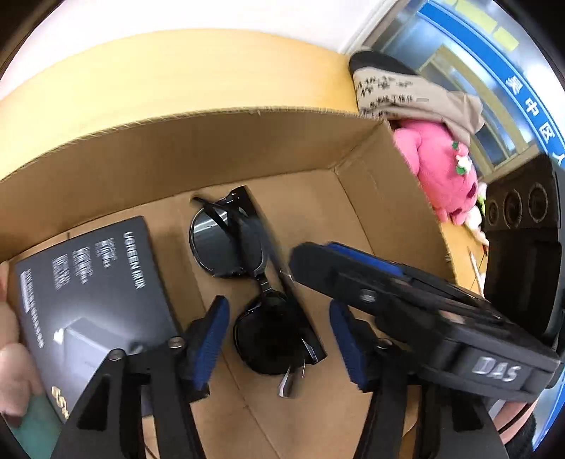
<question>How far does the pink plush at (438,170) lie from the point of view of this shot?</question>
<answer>25.8cm</answer>
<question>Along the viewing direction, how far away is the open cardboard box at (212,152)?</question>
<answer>12.4cm</answer>
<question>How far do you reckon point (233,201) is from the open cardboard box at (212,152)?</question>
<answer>3.6cm</answer>
